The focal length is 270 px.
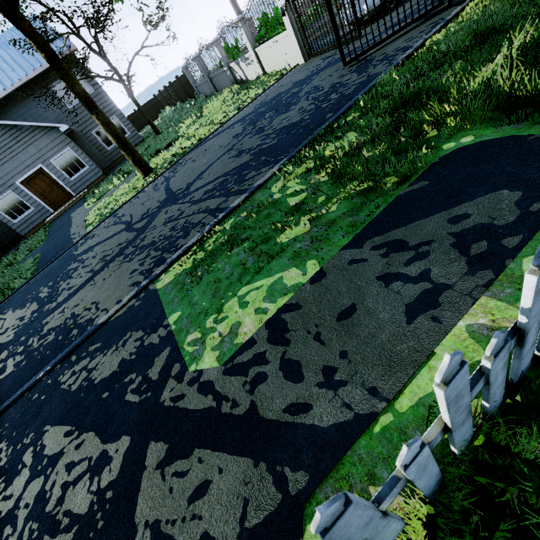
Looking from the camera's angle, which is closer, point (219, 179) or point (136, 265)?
point (136, 265)

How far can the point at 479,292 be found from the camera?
1.85m

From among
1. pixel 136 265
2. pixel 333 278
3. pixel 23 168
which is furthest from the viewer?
pixel 23 168

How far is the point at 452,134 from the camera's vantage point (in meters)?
3.23

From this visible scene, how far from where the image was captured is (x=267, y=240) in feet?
12.0

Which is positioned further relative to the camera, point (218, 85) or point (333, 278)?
point (218, 85)

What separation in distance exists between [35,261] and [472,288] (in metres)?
14.3

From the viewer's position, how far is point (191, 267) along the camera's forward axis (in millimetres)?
4273

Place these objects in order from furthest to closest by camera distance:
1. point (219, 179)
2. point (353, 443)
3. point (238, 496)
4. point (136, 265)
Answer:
point (219, 179) > point (136, 265) > point (238, 496) > point (353, 443)

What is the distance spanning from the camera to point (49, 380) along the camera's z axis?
418 cm

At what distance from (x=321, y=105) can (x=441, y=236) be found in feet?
18.2

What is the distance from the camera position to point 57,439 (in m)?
3.02

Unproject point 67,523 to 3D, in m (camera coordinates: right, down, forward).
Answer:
(-1.67, 2.08, 2.22)

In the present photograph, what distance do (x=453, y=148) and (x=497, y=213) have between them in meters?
1.25

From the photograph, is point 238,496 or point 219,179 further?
point 219,179

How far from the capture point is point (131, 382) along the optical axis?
9.96ft

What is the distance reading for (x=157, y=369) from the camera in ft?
9.71

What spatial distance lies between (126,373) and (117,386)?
155mm

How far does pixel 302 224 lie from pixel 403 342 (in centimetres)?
201

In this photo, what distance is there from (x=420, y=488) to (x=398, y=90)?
5579 mm

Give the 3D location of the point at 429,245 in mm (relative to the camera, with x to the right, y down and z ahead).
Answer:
(1359, -205, 2307)

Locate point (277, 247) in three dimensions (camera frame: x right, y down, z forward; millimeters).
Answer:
(90, -281, 3395)

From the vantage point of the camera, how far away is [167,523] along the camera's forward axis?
1.84 meters
